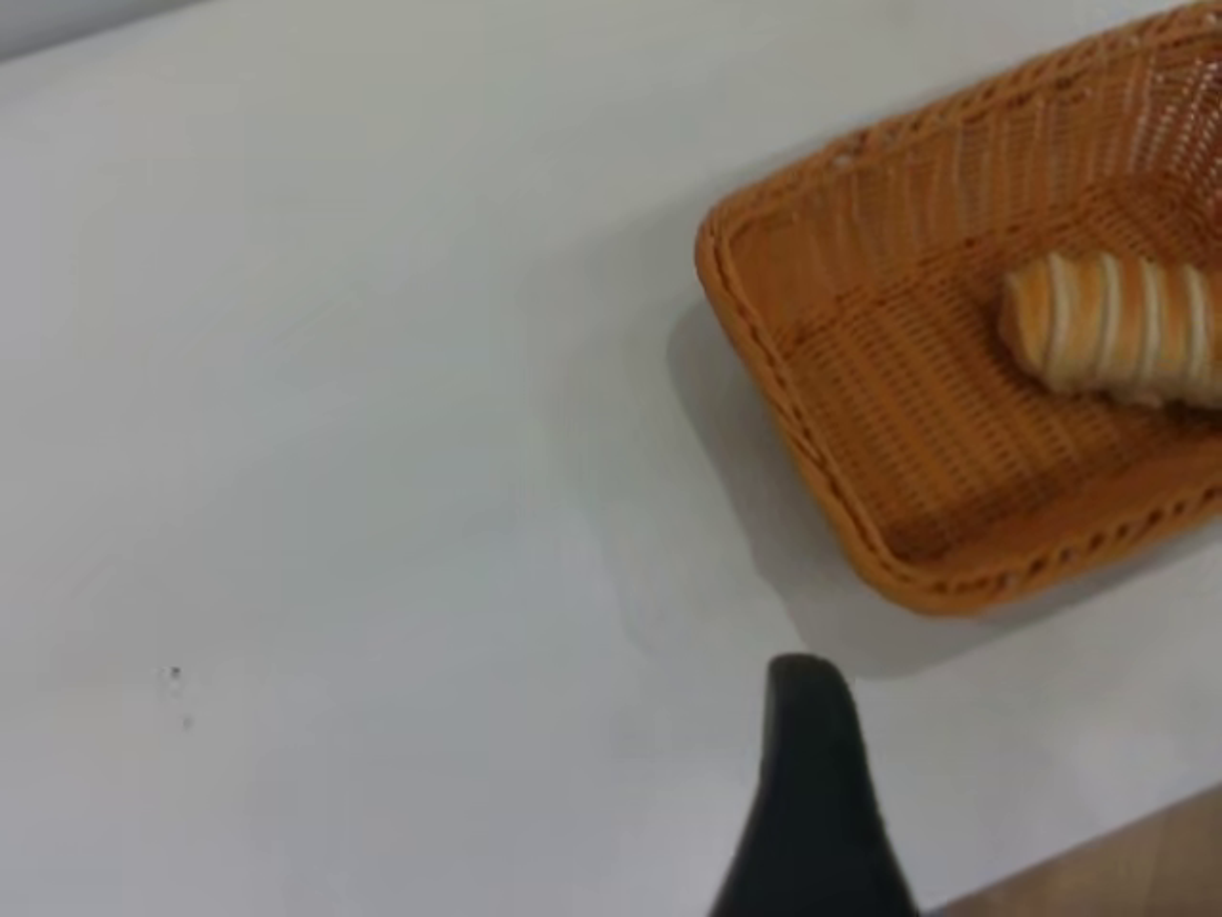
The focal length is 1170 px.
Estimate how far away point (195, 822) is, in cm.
47.5
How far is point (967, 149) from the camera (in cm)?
52.7
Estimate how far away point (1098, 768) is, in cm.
48.1
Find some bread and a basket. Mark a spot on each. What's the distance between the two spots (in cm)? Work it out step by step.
Bread: pixel (1117, 329), depth ≈ 50.1 cm
Basket: pixel (842, 363), depth ≈ 54.4 cm
Gap in the image plane ≈ 10.8 cm
Depth gap = 54.4 − 50.1 = 4.3 cm
Distance = √(gap in the image plane² + depth gap²) = √(10.8² + 4.3²) = 11.6 cm
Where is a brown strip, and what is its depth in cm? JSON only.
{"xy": [1127, 872], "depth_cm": 46.8}
